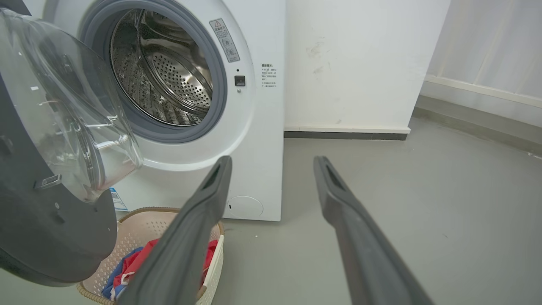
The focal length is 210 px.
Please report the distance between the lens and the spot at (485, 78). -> 119 centimeters
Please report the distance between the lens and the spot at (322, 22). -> 86 centimeters
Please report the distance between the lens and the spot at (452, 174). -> 89 centimeters
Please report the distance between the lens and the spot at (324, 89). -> 102 centimeters
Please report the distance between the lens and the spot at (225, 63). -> 43 centimeters
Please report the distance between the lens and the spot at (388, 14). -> 83 centimeters
